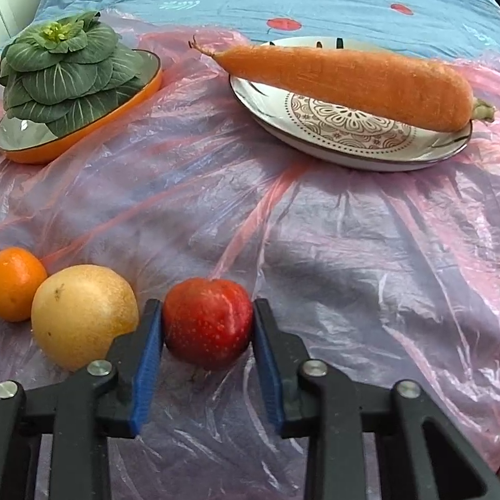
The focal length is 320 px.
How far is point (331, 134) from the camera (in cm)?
19.8
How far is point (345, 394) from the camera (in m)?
0.064
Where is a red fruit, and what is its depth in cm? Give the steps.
Location: (208, 315)
Edges: (163, 320), (251, 327)
Apparent span = √((251 - 163)² + (327 - 320)²) = 88 px
Real span ≈ 3.0 cm
Depth = focal length × real span / apparent span = 320 × 3.0 / 88 = 10.9 cm
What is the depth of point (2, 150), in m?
0.222
